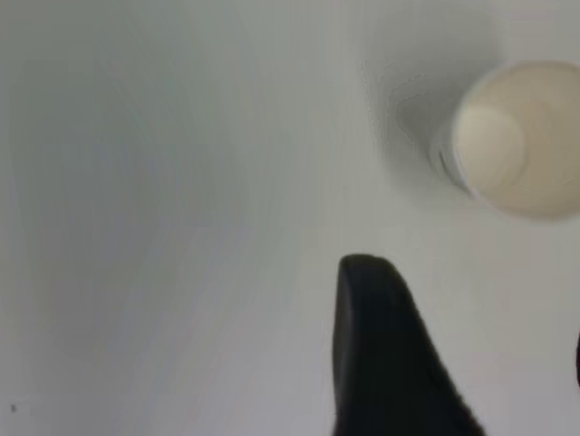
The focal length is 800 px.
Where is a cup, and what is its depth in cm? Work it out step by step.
Position in the image: (512, 145)
Edges: (511, 65), (511, 213)
Span in pixels = 213 - 65 = 148 px
Real span ≈ 9.0 cm
Distance from the camera = focal length · real span / span in pixels = 800 · 9.0 / 148 = 48.6 cm
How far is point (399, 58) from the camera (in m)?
0.537
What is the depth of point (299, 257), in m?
0.532
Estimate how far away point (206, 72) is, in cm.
54.8
